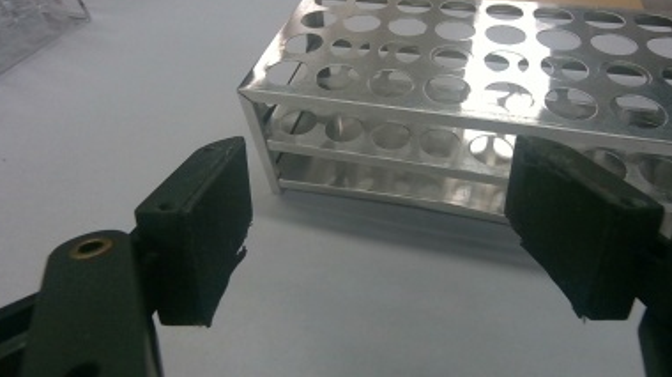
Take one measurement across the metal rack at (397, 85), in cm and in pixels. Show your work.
Actual span: about 11.4 cm
Edge pixels: (478, 217), (493, 0)
Span in pixels = sqrt((493 - 478)^2 + (217 - 0)^2) = 218 px
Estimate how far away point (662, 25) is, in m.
0.187
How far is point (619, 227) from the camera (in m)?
0.070
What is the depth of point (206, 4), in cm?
38.4
